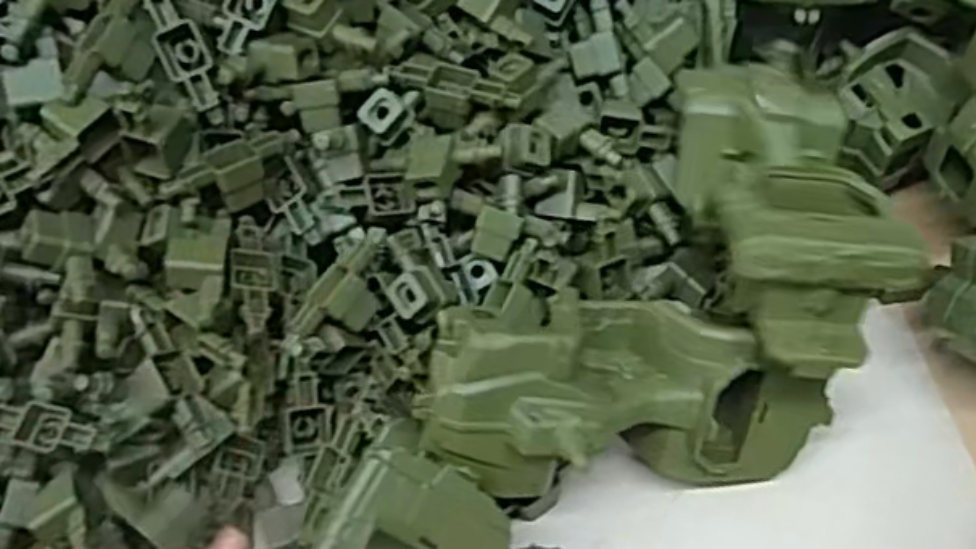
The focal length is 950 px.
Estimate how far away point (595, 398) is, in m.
0.375
